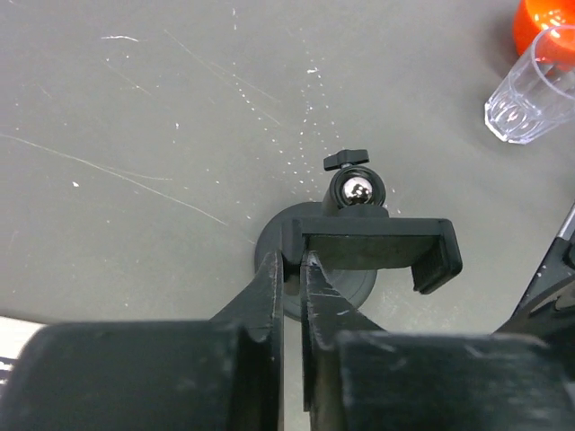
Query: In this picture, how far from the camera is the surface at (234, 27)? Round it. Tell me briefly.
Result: Estimated at 41 centimeters.
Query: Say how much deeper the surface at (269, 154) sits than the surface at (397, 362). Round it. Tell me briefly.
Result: About 33 centimeters.
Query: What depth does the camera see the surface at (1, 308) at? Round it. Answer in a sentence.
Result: It's roughly 30 centimeters from the lens.
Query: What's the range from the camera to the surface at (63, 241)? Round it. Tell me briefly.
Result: Roughly 32 centimeters from the viewpoint.
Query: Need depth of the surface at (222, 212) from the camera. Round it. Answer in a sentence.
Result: That's 34 centimeters.
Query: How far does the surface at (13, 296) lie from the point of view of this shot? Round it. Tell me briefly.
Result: 30 centimeters or so.
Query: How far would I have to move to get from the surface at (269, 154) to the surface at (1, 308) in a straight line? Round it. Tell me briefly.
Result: 27 centimeters
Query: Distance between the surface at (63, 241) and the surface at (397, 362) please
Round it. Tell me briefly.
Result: Close to 36 centimeters.
